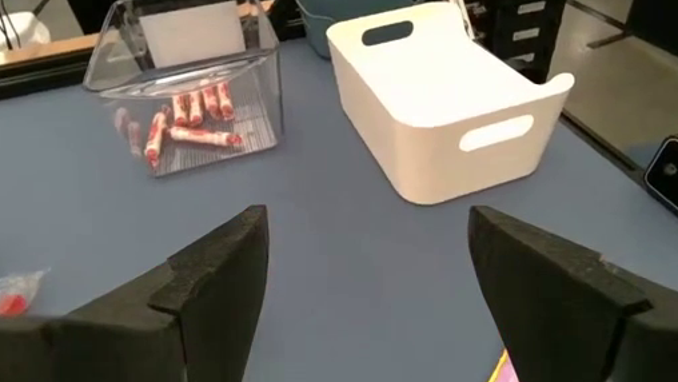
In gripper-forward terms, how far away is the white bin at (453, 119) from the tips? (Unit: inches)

7.0in in the pointing direction.

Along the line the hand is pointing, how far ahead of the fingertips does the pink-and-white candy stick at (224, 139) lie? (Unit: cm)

The pink-and-white candy stick at (224, 139) is 27.4cm ahead.

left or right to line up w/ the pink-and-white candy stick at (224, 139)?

Left, no doubt.

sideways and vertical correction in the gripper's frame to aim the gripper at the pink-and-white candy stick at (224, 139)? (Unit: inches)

You'd move 4.2in left and 2.4in down.

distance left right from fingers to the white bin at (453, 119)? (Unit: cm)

6.9cm right, more or less.

